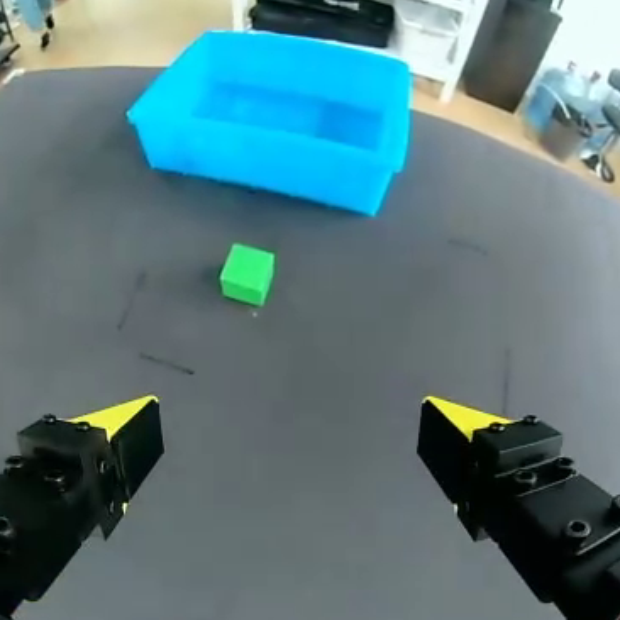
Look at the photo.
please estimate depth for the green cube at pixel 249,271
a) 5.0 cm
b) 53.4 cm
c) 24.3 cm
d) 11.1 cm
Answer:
c
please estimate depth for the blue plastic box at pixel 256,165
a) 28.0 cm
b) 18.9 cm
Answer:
a
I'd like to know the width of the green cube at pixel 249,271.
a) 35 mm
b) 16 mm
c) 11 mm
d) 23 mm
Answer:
a
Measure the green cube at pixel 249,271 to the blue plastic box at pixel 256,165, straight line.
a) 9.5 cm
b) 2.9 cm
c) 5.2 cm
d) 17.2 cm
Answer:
a
